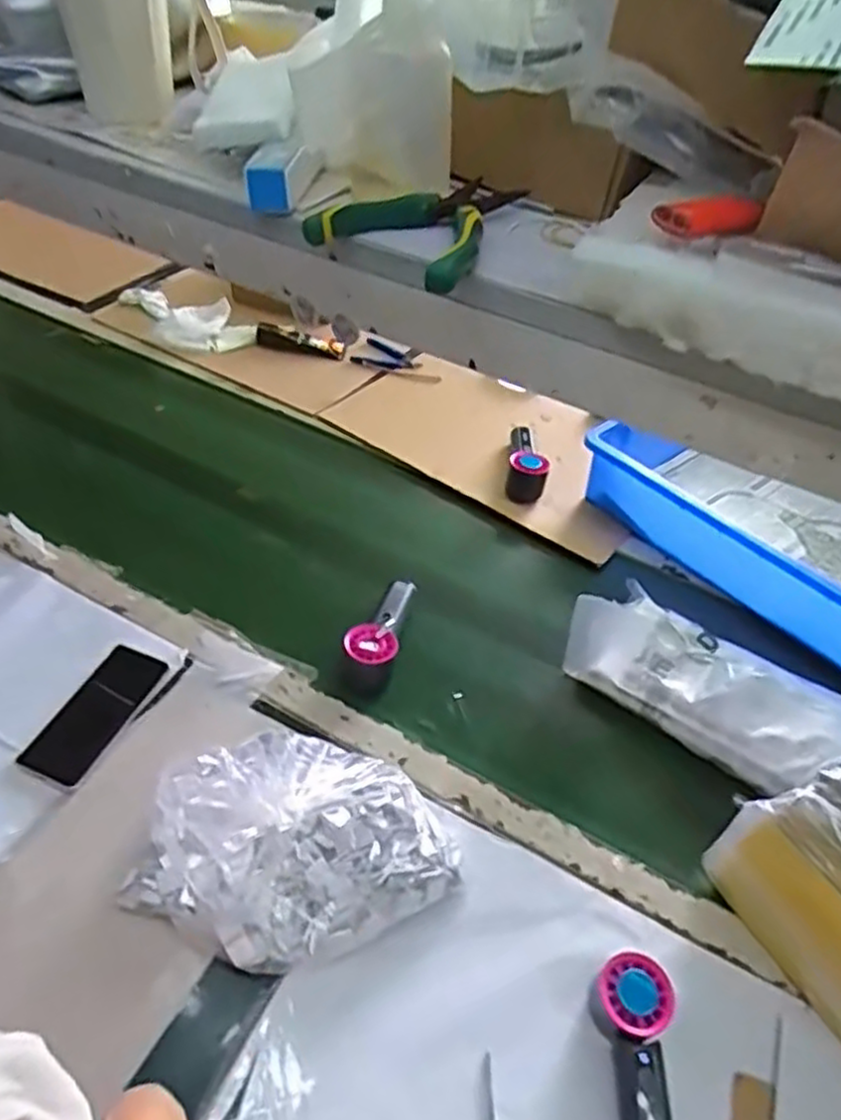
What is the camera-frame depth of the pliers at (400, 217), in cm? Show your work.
Edge pixels: (302, 235), (528, 193)
True size across the view ≈ 14.1 cm
Size in pixels = sqrt((528 - 302)^2 + (235 - 193)^2) = 230 px
Focal length ≈ 730 px
Distance from the camera = focal length * true size / size in pixels = 730 * 14.1 / 230 = 44.8 cm
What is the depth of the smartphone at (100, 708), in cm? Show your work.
Edge pixels: (150, 656), (41, 777)
True size across the view ≈ 16.7 cm
Size in pixels = sqrt((150 - 41)^2 + (777 - 656)^2) = 163 px
Distance from the camera = focal length * true size / size in pixels = 730 * 16.7 / 163 = 74.8 cm
